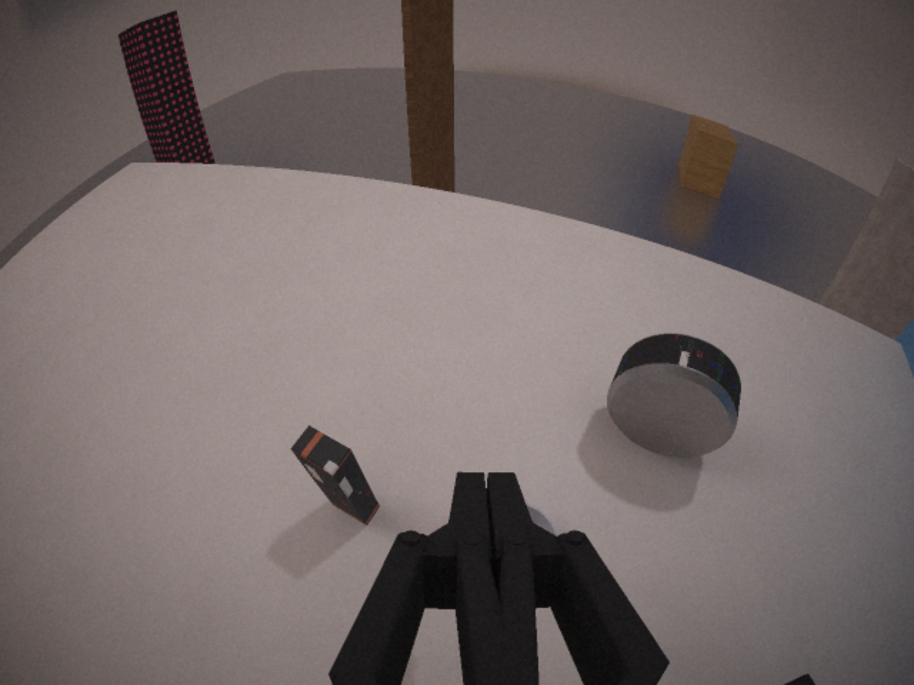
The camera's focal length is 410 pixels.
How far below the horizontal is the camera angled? 49°
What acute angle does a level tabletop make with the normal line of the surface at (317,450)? 90°
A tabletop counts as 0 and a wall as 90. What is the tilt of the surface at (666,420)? 90°
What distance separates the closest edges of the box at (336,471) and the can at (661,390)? 15 cm
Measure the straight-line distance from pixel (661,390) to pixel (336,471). 18 cm
